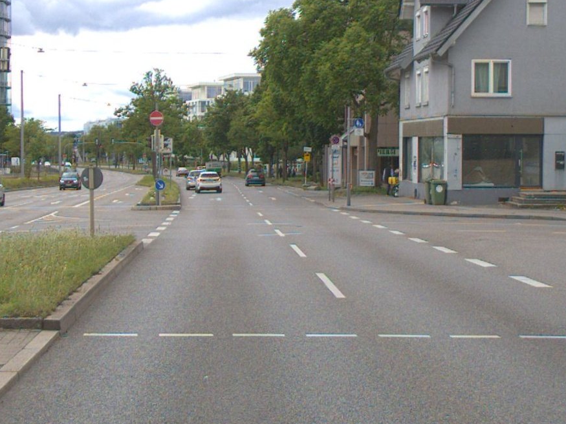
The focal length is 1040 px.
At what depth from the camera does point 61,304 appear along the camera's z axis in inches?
417

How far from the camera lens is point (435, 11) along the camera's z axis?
47.1 meters

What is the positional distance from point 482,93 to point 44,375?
38.0m

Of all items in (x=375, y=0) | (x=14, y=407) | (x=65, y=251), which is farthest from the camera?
(x=375, y=0)

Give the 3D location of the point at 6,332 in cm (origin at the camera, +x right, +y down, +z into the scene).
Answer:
(-255, 105, 957)

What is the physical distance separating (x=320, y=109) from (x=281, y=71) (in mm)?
3514

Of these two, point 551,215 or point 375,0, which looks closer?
point 551,215

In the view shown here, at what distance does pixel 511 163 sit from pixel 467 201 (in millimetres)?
5401

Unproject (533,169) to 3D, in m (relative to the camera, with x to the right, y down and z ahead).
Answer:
(11.05, -1.78, 46.42)

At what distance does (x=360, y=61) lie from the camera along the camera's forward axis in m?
57.9

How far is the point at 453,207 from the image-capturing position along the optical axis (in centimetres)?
4109

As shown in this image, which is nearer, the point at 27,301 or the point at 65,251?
the point at 27,301

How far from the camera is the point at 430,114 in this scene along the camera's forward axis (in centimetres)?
4775

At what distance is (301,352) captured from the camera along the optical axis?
9068mm

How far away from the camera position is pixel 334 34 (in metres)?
60.4

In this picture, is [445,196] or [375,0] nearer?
[445,196]

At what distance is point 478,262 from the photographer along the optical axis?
60.6 ft

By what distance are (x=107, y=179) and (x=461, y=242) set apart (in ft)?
27.7

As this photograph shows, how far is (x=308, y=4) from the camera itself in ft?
202

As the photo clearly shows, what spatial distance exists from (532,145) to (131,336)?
38930 millimetres

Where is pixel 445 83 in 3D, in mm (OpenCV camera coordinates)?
(6923, -5261, 44688)

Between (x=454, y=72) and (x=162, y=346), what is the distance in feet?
118

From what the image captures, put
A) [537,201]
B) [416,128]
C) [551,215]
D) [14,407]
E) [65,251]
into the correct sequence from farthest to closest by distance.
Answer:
1. [416,128]
2. [537,201]
3. [551,215]
4. [65,251]
5. [14,407]
